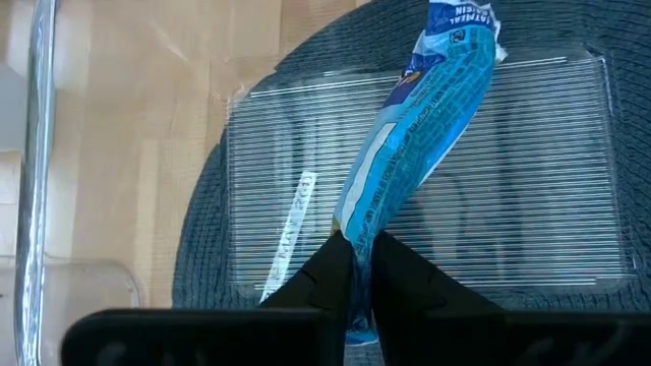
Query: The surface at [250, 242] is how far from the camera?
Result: 19.2 cm
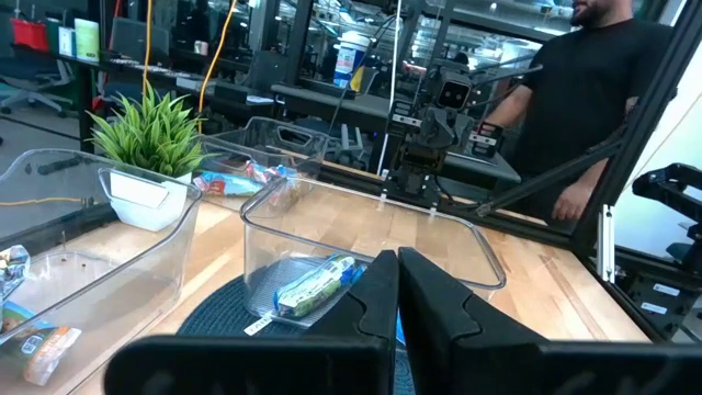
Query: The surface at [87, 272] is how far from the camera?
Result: 34.8 cm
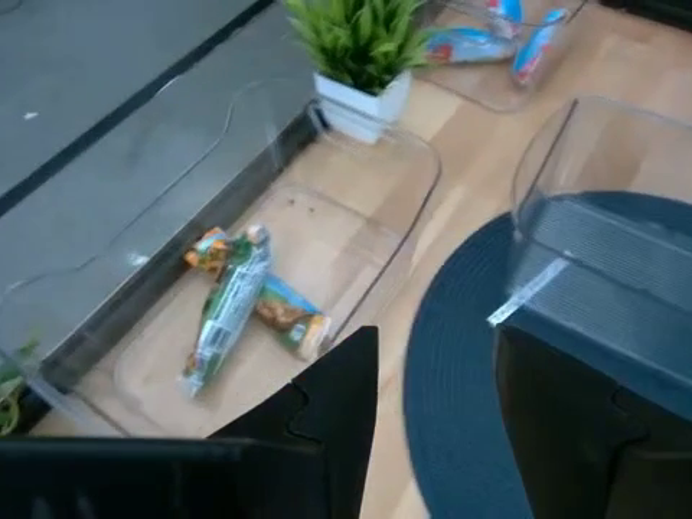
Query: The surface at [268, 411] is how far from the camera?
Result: 6.6 cm
